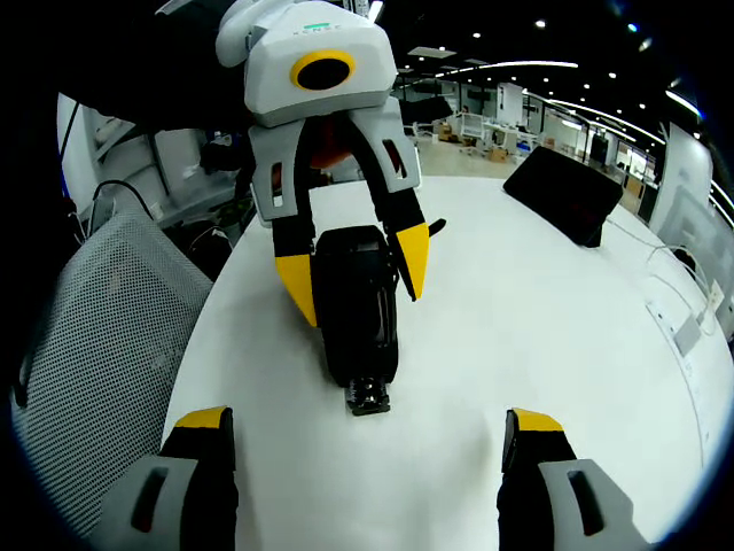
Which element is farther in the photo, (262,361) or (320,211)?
(320,211)

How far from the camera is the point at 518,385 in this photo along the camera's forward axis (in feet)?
0.475

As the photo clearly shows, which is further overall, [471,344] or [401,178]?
[471,344]

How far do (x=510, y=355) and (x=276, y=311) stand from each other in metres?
0.212

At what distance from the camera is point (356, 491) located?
107 mm

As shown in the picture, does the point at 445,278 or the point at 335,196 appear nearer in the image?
the point at 445,278

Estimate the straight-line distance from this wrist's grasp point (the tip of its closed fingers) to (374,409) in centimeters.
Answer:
2.0

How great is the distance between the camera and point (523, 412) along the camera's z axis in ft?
0.294

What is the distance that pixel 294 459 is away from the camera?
0.124m

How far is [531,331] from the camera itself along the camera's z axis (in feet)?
0.578

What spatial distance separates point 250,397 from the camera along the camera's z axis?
6.19 inches

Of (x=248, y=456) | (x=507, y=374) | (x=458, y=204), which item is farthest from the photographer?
(x=458, y=204)

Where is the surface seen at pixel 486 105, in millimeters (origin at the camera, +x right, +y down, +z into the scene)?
(2553, -4084, 3688)

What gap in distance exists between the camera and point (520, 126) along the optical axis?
2.995 meters

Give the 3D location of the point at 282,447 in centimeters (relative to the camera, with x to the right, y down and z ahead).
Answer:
(-5.8, 10.3, 13.0)

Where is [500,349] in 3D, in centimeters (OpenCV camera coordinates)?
(10.3, 4.6, 16.9)

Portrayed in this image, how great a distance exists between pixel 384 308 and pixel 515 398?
117 millimetres

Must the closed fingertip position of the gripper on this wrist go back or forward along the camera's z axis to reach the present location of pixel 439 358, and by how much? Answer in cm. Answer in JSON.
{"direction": "forward", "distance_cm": 4.6}

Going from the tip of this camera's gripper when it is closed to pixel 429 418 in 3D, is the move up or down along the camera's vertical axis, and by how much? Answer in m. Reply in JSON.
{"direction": "down", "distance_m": 0.021}

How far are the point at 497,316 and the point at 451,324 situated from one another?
45 mm

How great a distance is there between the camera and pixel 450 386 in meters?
0.155

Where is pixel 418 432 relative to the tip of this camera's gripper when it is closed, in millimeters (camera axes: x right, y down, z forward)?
(26, 28, 8)

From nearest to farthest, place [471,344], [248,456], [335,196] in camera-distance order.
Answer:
[248,456], [471,344], [335,196]

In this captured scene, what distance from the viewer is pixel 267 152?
0.117 meters

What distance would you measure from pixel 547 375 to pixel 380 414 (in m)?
0.133

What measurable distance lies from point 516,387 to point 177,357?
1.063 ft

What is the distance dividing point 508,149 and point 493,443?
14.106ft
